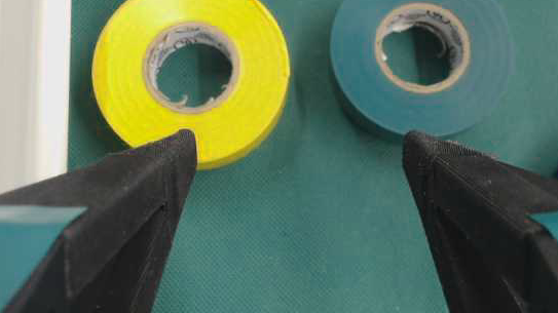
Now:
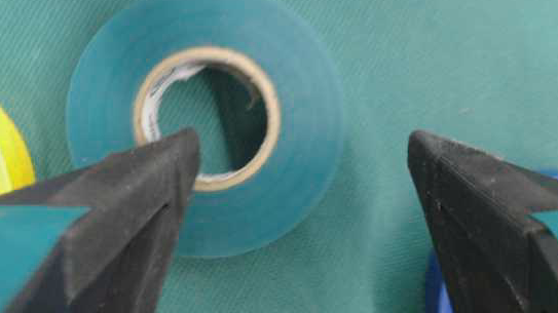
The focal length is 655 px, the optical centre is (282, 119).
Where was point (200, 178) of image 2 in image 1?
[413, 83]
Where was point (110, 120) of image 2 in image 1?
[360, 37]
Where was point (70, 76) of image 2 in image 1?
[323, 16]
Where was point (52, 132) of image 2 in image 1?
[306, 49]
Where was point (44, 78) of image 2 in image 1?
[306, 14]
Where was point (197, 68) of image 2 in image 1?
[410, 22]
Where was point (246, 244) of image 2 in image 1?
[439, 129]
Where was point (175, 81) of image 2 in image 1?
[392, 30]
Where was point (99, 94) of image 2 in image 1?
[354, 21]
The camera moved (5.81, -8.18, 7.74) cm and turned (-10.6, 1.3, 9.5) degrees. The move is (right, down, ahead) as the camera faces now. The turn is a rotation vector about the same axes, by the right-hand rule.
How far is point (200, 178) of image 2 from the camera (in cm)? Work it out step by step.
Same point in image 1: (413, 83)
Lens distortion: small
Corrected for the turn = (413, 83) rotated by (10.6, -1.3, -9.5) degrees = (383, -61)
Disparity in y = -61 - 178 = -239 px
Pixels from centre = -61 - 119 = -180 px
Depth = (focal length × move down - pixels from centre × move ahead) / disparity = (655 × (-8.18) - (-180) × 7.74) / (-239) = (-5357.9 - (-1393.2)) / (-239) = -3964.7 / (-239) = 16.6 cm
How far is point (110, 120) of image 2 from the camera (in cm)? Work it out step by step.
Same point in image 1: (360, 37)
Lens distortion: small
Corrected for the turn = (360, 37) rotated by (10.6, -1.3, -9.5) degrees = (323, -101)
Disparity in y = -101 - 120 = -221 px
Pixels from centre = -101 - 119 = -220 px
Depth = (focal length × move down - pixels from centre × move ahead) / disparity = (655 × (-8.18) - (-220) × 7.74) / (-221) = (-5357.9 - (-1702.8)) / (-221) = -3655.1 / (-221) = 16.5 cm
